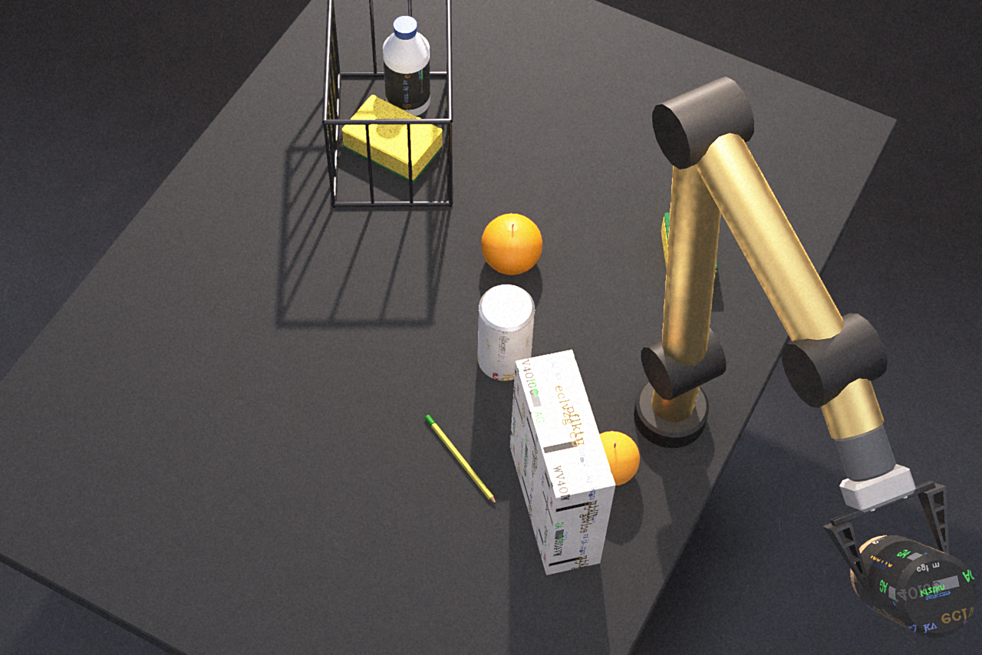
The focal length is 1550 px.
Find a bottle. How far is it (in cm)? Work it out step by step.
Location: (406, 67)
Endpoints: (384, 66), (429, 65)
Size in pixels = √((429 − 384)² + (66 − 65)²) = 45 px
Real size ≈ 6.0 cm
Depth = focal length × real size / size in pixels = 1550 × 6.0 / 45 = 206.7 cm
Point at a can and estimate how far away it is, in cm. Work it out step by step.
Location: (504, 330)
Endpoints: (477, 331), (533, 334)
Size in pixels = √((533 − 477)² + (334 − 331)²) = 56 px
Real size ≈ 6.5 cm
Depth = focal length × real size / size in pixels = 1550 × 6.5 / 56 = 179.9 cm
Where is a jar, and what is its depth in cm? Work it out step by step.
Location: (916, 586)
Endpoints: (864, 565), (973, 610)
Size in pixels = √((973 − 864)² + (610 − 565)²) = 118 px
Real size ≈ 11.1 cm
Depth = focal length × real size / size in pixels = 1550 × 11.1 / 118 = 145.8 cm
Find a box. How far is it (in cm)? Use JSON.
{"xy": [560, 462], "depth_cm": 162.1}
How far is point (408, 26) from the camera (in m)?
2.01
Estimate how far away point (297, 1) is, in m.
3.09
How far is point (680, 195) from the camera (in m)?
1.53
